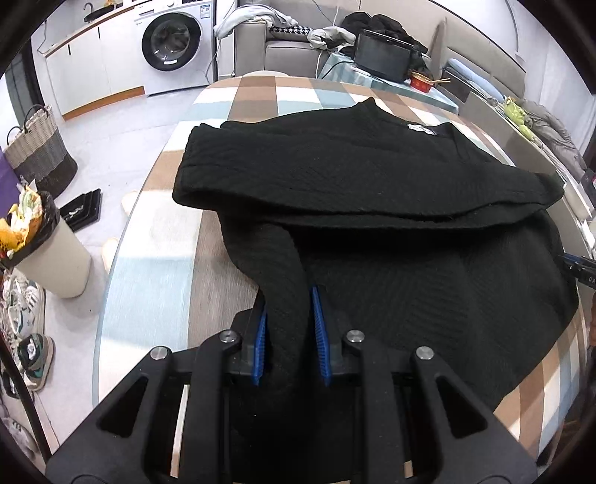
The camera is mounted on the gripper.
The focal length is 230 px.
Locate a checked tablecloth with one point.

x=157, y=268

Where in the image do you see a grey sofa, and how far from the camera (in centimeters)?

x=283, y=45, 112.5cm

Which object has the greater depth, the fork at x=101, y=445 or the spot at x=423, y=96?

Not found

